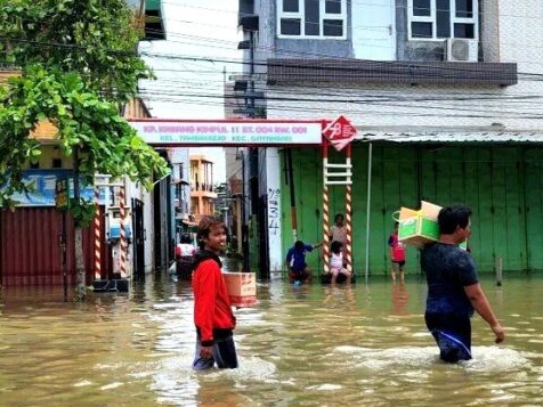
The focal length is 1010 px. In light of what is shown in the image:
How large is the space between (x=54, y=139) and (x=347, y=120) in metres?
7.02

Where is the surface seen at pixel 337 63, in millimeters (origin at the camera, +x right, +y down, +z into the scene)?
(1677, -3626, 26425)

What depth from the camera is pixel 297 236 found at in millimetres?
25810

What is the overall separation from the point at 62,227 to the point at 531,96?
13044mm

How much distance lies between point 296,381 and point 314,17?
19.2 m

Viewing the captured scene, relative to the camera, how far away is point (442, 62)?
27245mm

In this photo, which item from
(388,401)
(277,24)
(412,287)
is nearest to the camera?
(388,401)

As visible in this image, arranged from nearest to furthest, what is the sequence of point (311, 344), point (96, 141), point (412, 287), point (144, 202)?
point (311, 344) < point (96, 141) < point (412, 287) < point (144, 202)

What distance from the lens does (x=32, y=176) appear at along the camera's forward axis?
83.2ft

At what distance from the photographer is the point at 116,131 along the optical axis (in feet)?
62.8

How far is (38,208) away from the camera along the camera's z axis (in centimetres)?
2558

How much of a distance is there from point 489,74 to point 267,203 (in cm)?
686

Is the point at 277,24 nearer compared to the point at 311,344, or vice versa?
the point at 311,344

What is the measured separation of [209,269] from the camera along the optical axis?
8.89 meters

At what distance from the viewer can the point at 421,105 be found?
27.2 m

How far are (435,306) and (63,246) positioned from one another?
13905 mm

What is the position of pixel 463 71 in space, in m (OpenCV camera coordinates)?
(5.04, -3.49, 27.29)

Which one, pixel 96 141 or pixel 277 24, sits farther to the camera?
pixel 277 24

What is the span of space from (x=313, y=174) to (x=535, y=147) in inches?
262

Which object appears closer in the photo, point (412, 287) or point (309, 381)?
point (309, 381)

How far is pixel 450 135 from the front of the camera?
1061 inches

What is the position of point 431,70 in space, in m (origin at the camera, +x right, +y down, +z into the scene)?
(4.16, -3.49, 26.96)

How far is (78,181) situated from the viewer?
19837mm
